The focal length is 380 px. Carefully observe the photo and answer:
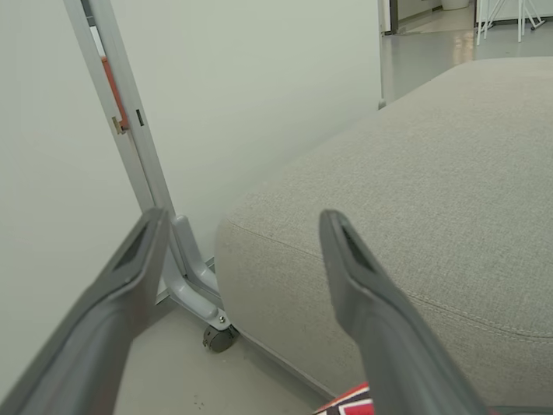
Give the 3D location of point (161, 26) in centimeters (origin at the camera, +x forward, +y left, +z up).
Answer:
(74.6, 23.4, 37.2)

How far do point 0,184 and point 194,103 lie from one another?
430 mm

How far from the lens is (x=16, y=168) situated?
601 mm

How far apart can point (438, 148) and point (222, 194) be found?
51.4 centimetres

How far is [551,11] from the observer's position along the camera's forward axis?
317.2cm

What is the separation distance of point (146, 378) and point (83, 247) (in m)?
0.302

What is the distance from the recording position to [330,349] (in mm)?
521

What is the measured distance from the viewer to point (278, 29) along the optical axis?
991 millimetres

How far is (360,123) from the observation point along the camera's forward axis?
2.860 ft

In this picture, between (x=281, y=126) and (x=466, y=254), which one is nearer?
(x=466, y=254)

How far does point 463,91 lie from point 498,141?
31.4 cm

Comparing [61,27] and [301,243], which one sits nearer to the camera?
[301,243]

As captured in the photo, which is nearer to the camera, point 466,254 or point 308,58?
point 466,254

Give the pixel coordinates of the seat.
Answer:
[497,165]

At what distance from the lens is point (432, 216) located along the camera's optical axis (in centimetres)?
50.4

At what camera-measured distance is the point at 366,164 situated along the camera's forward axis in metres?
0.647

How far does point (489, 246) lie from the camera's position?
44.6cm

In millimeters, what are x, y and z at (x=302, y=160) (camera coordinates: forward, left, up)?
(744, -49, 91)
